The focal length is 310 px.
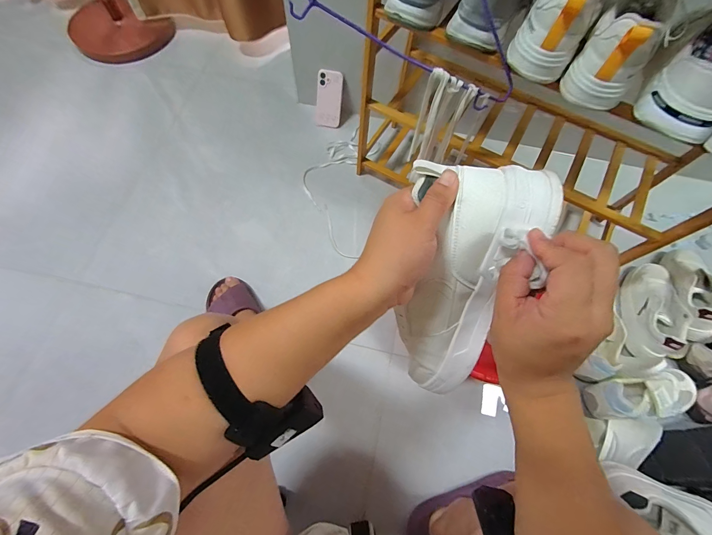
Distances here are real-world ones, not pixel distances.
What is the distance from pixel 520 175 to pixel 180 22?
1.517 m

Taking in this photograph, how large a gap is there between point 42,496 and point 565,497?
0.326 metres

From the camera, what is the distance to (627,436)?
0.678 meters

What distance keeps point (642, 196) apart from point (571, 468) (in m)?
0.688

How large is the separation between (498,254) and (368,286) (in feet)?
0.364

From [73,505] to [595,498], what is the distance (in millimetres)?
328

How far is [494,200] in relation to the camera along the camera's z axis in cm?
23.9

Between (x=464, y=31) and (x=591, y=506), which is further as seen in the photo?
(x=464, y=31)

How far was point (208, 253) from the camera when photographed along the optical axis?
86.8cm

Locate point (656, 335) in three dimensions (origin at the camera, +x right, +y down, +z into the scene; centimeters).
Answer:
(70.1, 15.8, 72.7)

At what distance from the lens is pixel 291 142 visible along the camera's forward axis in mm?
1085

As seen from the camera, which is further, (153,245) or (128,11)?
(128,11)

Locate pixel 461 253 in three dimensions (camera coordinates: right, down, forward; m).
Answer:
(0.086, -0.012, 0.256)

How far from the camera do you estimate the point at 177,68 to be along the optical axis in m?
1.109

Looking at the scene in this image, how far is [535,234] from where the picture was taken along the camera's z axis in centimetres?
22.1

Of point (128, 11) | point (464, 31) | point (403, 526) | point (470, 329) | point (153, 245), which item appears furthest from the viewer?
point (128, 11)

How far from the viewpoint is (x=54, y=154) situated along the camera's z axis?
977mm

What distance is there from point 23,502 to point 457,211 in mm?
309

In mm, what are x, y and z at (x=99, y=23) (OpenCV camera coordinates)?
(-936, -887, 1136)

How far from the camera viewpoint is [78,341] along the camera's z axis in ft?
2.621

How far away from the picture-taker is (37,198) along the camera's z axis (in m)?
0.930

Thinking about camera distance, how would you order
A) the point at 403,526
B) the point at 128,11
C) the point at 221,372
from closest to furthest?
1. the point at 221,372
2. the point at 403,526
3. the point at 128,11

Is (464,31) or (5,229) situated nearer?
(464,31)
